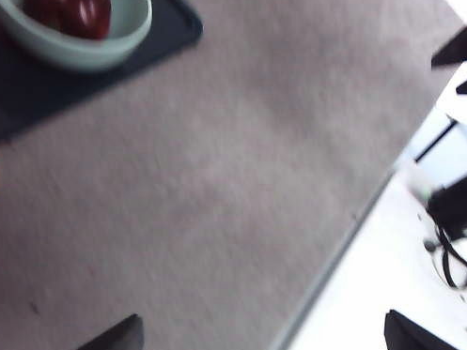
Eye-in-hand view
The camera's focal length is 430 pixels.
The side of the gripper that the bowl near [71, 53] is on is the left.
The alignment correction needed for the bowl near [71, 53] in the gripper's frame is 15 cm left and 8 cm up.
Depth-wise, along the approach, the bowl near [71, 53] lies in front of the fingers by 24 cm.
